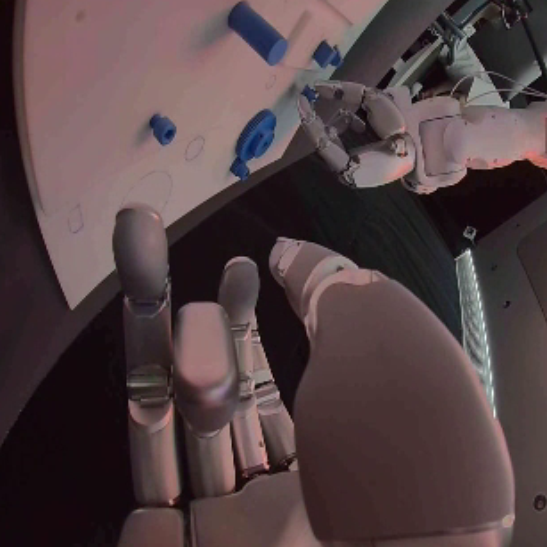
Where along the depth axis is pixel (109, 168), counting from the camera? Roughly 5.6 in
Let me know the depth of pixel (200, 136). Roughly 8.3 in
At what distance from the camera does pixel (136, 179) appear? Roughly 6.9 in
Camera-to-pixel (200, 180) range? Roughly 10.6 in
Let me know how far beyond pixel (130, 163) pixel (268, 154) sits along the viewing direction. Roughly 9.5 in
